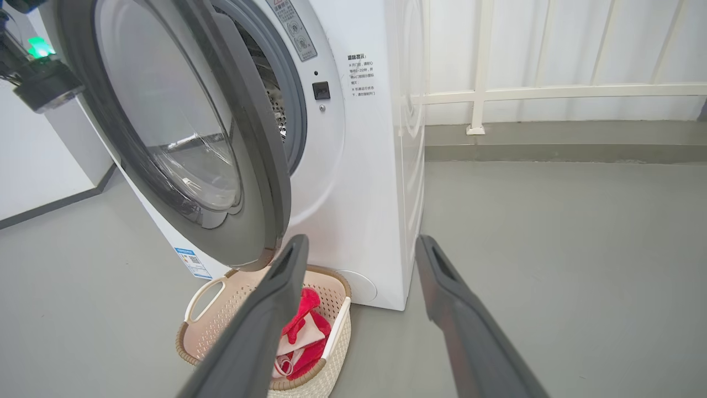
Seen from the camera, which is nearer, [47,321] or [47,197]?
[47,321]

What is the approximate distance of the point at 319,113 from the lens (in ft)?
1.247

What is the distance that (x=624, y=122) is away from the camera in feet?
3.421

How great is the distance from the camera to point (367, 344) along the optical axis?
0.519 meters

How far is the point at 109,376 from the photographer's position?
0.546 m

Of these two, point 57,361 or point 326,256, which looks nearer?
point 326,256

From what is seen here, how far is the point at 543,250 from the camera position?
0.647m

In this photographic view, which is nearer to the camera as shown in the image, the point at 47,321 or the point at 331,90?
the point at 331,90

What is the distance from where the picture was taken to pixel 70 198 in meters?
1.352

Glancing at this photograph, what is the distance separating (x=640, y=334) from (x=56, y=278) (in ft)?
5.179

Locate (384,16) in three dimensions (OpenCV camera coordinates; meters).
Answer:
(0.036, -0.191, 0.280)

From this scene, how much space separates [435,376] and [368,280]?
0.193 m

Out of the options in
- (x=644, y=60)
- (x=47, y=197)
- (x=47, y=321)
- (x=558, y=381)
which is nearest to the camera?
(x=558, y=381)

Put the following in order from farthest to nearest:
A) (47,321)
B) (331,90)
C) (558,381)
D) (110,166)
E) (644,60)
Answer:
1. (110,166)
2. (644,60)
3. (47,321)
4. (558,381)
5. (331,90)

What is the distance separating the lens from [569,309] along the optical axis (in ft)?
1.675

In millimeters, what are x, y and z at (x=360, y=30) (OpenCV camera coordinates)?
(12, -183, 293)

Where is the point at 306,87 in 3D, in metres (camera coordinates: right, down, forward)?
(-0.058, -0.150, 0.367)

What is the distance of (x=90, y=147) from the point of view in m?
1.391

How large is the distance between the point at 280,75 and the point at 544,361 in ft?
2.019

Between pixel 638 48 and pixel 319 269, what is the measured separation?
1.323 meters

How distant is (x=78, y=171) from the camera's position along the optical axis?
129.5 cm

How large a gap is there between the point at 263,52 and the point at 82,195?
5.393 ft

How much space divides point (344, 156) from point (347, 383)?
15.29 inches
